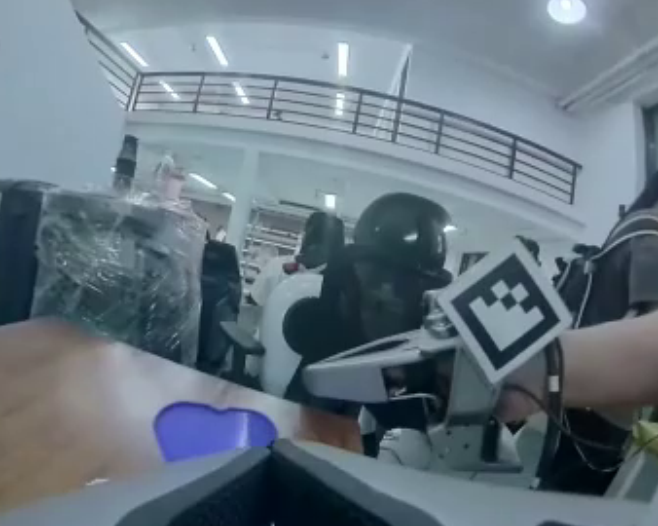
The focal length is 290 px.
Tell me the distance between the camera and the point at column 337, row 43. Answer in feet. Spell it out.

Seventeen feet.

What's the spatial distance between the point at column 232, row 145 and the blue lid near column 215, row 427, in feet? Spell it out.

Fifteen feet.

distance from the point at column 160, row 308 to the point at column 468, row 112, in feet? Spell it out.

Nineteen feet.

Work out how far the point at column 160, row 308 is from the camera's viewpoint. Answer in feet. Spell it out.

Three feet.

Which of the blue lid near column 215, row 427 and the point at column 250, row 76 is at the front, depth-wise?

The blue lid near column 215, row 427.

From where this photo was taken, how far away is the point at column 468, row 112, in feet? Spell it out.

Sixteen feet.

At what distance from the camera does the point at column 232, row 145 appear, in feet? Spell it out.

Fourteen feet.

